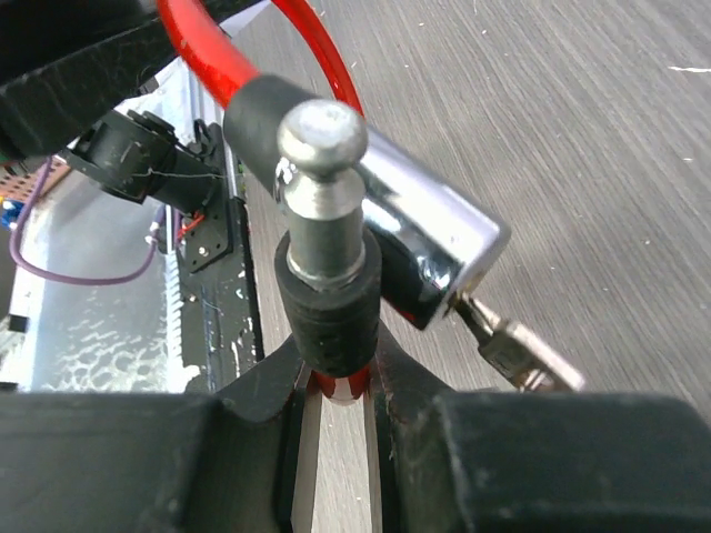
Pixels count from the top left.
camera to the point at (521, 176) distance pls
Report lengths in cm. 31 centimetres
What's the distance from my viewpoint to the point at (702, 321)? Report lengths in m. 0.23 metres
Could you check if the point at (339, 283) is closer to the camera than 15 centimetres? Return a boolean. True
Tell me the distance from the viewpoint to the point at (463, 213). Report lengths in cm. 8 centimetres
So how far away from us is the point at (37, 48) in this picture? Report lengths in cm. 14 centimetres
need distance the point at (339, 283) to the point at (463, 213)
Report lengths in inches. 1 inch
